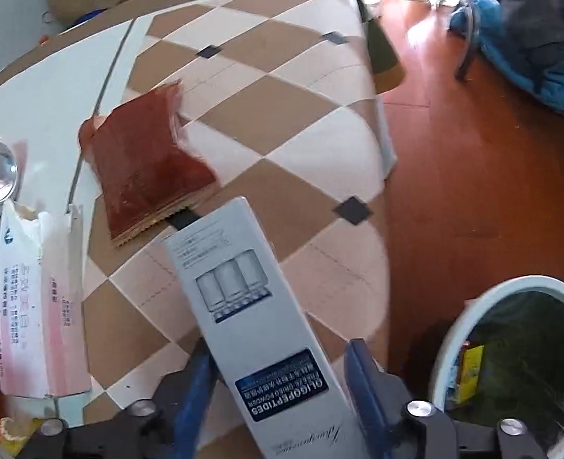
distance from the table located at (283,80) to the white-rimmed trash bin located at (522,363): 49.6 cm.
depth at the grey carton box located at (268,327): 10.0 cm.
range the point at (151,200) to the grey carton box located at (268,327): 9.2 cm.
